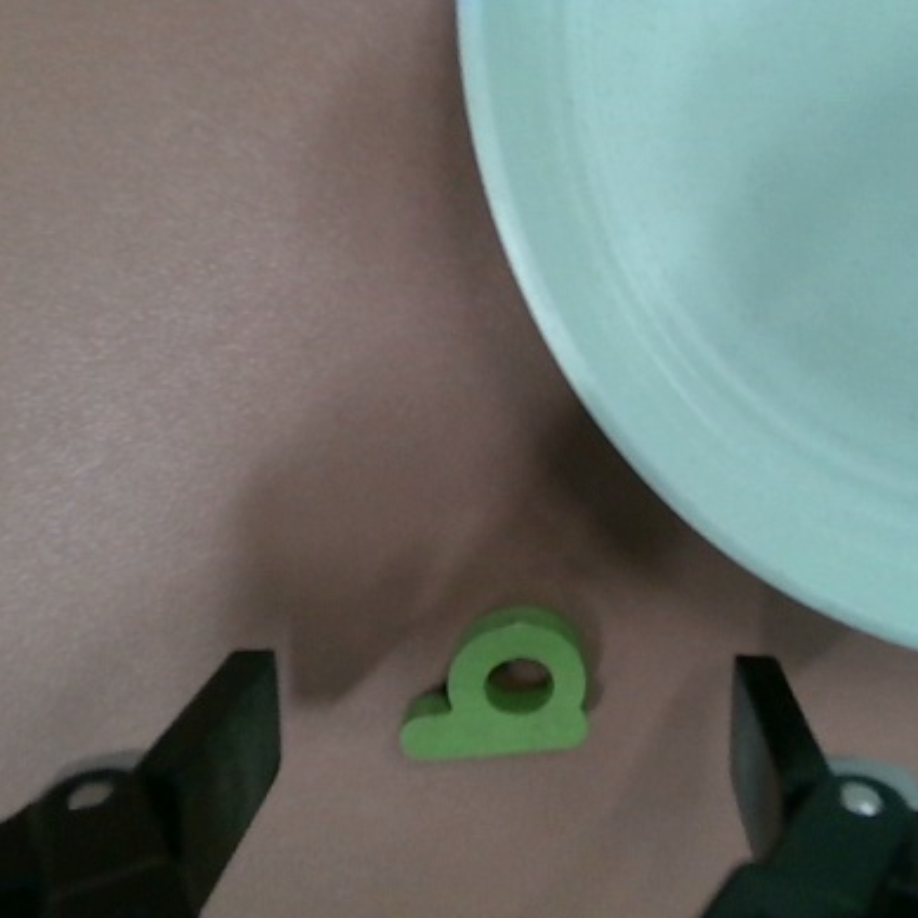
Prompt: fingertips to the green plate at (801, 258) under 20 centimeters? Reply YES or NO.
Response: YES.

